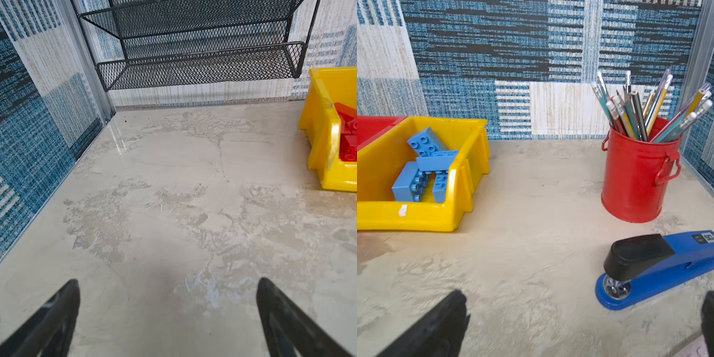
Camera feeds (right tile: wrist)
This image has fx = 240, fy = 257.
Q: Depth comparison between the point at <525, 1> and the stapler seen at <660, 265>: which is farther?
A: point at <525, 1>
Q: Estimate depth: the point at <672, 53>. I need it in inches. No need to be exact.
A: 18
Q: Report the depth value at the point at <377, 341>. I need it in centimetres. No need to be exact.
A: 24
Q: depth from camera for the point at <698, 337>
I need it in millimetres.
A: 196
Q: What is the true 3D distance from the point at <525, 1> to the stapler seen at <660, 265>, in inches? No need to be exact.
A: 18
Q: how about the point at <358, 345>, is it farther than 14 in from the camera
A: no
